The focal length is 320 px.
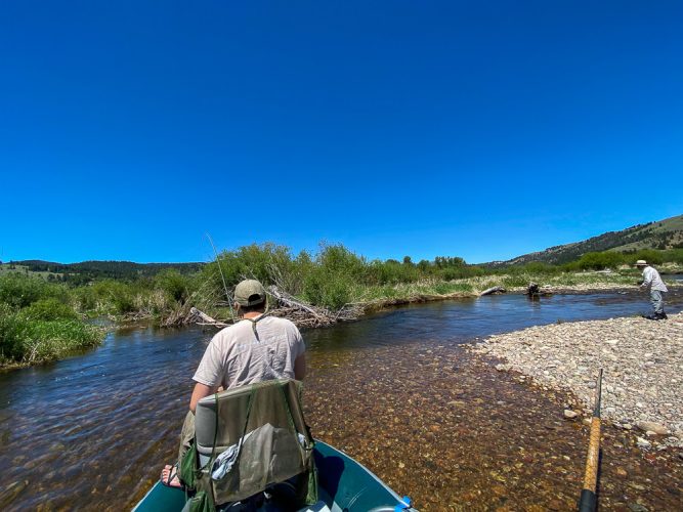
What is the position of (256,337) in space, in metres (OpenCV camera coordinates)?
(-0.78, 0.75, 2.93)

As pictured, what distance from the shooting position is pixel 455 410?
6801 millimetres

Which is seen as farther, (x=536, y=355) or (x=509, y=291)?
(x=509, y=291)

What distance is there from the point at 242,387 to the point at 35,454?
6.97m

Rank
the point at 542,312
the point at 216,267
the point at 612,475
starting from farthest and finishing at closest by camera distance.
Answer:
the point at 216,267 > the point at 542,312 > the point at 612,475

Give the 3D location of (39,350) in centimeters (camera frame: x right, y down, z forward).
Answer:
(-1265, 397, 1335)

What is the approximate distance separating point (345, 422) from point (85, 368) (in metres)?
11.7

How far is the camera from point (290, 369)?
3.06 m

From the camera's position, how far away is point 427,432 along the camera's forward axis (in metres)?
6.00

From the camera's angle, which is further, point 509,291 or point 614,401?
point 509,291

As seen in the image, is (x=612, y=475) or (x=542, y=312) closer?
(x=612, y=475)

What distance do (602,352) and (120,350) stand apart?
19.6m

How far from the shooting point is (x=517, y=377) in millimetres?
8445

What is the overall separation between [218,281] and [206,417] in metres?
32.2

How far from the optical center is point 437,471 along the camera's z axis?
4.84 metres

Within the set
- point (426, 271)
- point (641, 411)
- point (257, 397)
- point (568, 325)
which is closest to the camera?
point (257, 397)

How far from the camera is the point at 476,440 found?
5562mm

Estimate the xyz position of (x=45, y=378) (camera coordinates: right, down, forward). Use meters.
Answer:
(-10.40, 4.30, 11.20)

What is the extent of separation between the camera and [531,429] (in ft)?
19.0

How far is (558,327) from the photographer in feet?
46.3

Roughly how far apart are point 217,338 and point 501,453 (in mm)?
4993

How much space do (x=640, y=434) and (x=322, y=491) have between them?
5.41m

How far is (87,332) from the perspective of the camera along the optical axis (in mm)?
17469
